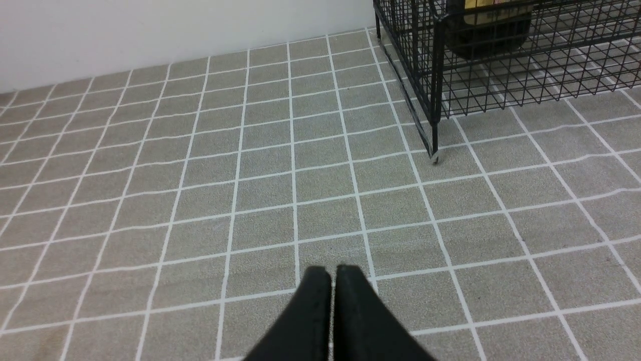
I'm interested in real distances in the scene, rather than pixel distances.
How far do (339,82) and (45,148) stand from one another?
11.84 inches

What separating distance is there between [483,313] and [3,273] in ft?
1.089

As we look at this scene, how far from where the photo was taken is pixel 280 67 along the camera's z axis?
0.514 metres

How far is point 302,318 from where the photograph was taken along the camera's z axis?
86 millimetres

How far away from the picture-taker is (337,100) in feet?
1.472

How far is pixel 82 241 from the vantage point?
345mm

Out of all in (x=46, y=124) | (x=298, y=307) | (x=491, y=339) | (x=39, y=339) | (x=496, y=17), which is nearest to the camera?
(x=298, y=307)

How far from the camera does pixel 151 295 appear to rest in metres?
0.298

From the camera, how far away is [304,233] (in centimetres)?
32.1

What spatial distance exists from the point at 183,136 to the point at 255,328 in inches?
9.11

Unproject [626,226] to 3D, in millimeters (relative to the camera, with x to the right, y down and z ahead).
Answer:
(194, 26, 290)

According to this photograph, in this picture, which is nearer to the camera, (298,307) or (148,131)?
(298,307)

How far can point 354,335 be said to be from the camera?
82mm

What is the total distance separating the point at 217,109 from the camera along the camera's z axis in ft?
1.521

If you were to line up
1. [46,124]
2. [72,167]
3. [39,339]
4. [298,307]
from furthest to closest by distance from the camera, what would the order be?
[46,124] > [72,167] > [39,339] > [298,307]

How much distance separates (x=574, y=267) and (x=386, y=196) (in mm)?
128

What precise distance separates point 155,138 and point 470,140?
0.954 ft

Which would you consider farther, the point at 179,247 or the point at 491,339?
the point at 179,247

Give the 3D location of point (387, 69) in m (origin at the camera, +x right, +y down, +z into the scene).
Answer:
(0.069, -0.124, 0.480)

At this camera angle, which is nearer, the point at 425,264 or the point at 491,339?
the point at 491,339

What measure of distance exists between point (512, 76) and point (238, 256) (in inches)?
12.14

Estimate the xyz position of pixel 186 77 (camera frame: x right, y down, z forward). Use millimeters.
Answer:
(-158, -126, 527)

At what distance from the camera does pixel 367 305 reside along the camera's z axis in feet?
0.301
